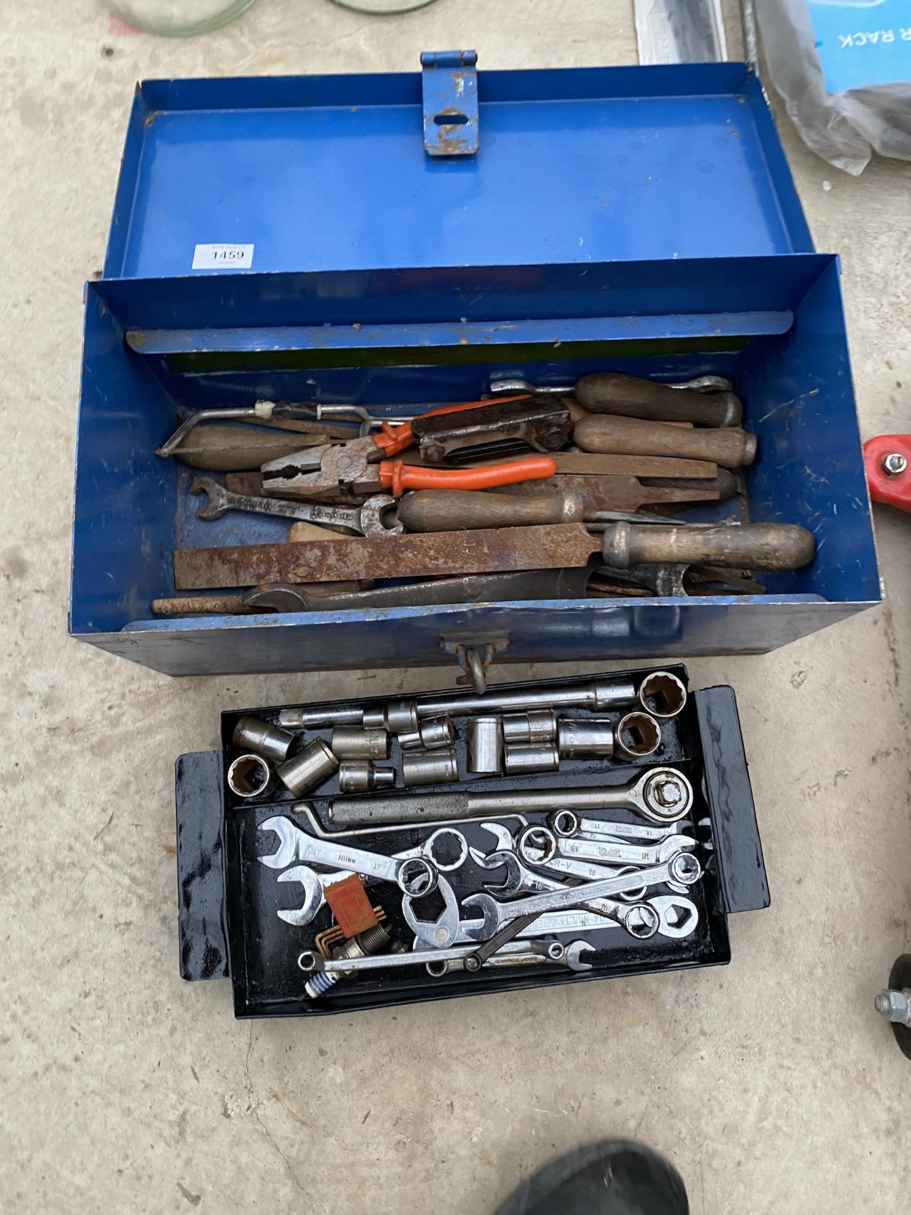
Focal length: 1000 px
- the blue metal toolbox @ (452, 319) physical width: 45.9 centimeters
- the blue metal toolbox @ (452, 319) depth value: 62.3 centimeters
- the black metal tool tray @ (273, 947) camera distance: 61.5 centimeters
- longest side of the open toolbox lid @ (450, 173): 40.6 centimeters
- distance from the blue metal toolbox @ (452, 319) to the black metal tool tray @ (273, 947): 40.2 centimeters
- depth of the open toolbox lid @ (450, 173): 61.4 centimeters
